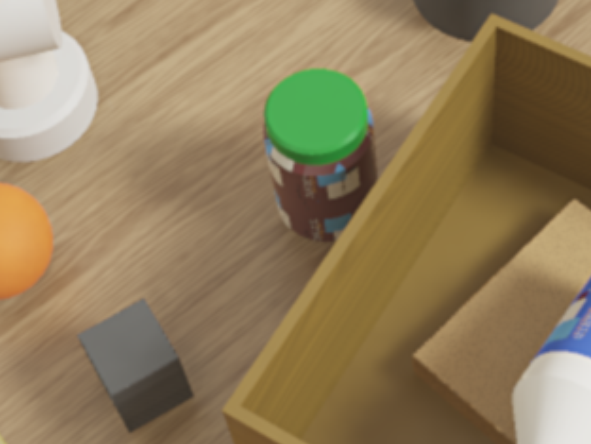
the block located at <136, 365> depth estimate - 0.77 m
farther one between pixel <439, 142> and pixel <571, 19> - pixel <571, 19>
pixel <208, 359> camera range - 0.83 m
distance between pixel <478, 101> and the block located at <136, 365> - 0.24 m
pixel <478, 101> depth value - 0.81 m
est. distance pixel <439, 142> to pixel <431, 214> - 0.06 m
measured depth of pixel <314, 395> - 0.78 m
